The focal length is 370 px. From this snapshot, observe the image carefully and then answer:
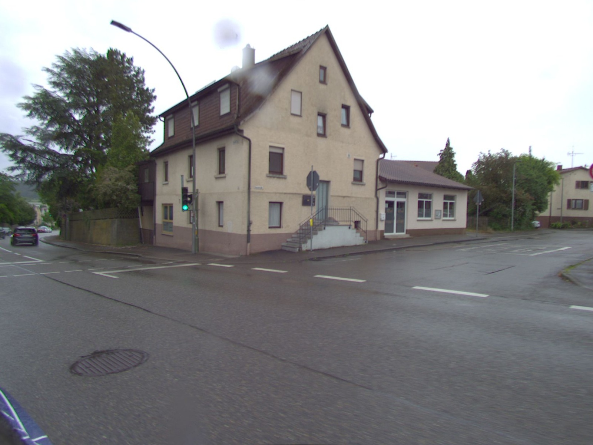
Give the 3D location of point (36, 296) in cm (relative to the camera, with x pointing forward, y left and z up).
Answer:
(840, 582, -162)

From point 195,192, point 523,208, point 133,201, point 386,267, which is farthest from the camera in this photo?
point 523,208

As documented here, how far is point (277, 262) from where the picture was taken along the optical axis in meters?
14.9

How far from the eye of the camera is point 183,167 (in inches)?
849

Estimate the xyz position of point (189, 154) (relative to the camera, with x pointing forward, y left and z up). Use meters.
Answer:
(20.83, 5.99, 3.69)

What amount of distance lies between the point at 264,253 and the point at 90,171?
82.8 ft

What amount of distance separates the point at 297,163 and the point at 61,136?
29.6 meters

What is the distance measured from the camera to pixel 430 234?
24989 millimetres

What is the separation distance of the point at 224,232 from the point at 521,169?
104ft

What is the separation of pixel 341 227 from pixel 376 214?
13.4 feet

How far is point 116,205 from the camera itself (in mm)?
28501

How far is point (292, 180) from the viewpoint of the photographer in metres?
17.7

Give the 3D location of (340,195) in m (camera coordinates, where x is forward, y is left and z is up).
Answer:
(19.72, -2.33, 1.41)

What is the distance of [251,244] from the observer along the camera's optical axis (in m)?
16.4

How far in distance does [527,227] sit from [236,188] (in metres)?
31.0

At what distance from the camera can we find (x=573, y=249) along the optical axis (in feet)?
61.2

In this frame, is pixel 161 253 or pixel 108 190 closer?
pixel 161 253

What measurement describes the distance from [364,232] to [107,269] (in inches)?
508

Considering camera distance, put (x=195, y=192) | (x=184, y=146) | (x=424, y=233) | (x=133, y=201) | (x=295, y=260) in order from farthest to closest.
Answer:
(x=133, y=201)
(x=424, y=233)
(x=184, y=146)
(x=195, y=192)
(x=295, y=260)

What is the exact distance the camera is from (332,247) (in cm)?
1793

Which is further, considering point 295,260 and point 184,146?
point 184,146

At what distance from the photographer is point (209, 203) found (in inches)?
736

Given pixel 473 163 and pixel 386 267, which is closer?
pixel 386 267
